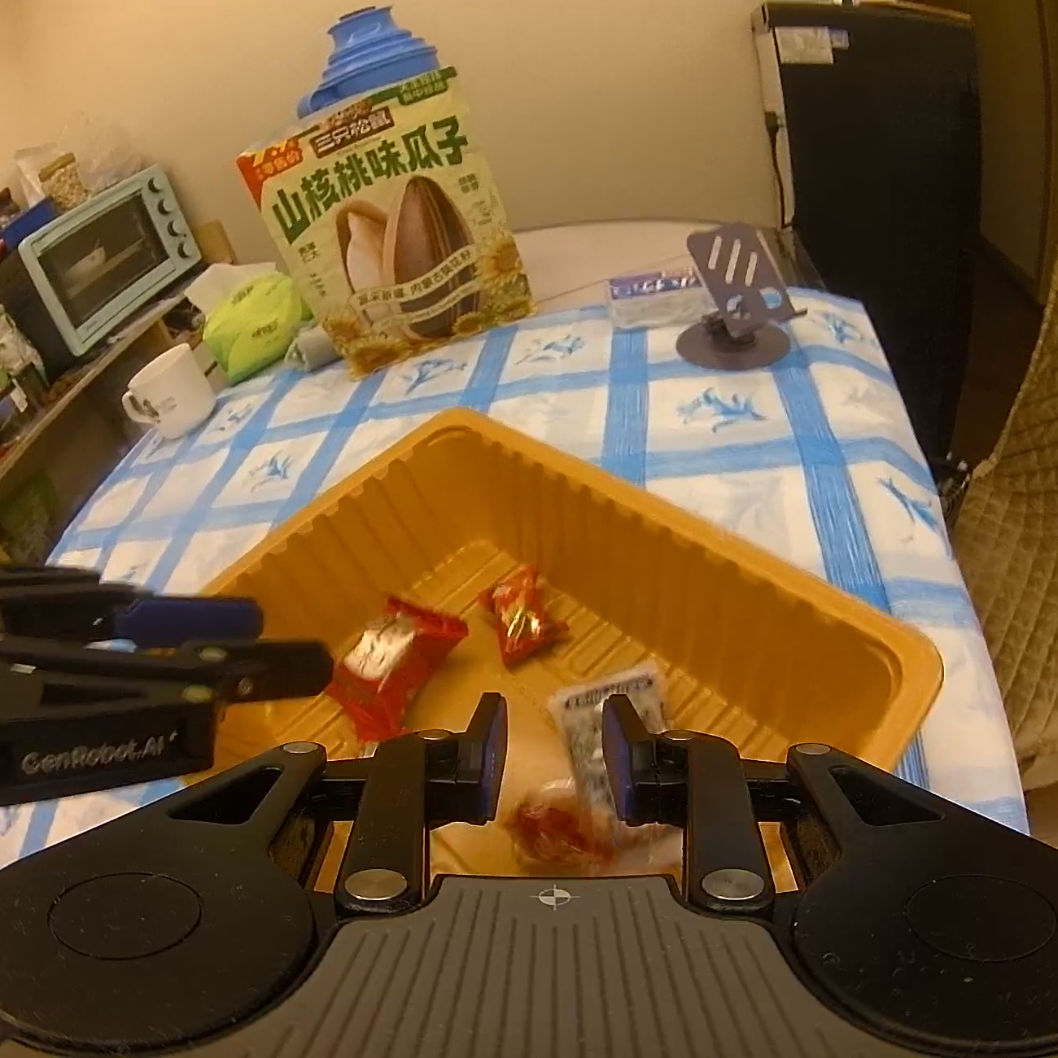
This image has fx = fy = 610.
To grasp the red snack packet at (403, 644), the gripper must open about 1.4 in.
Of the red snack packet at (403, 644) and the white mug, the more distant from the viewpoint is the white mug.
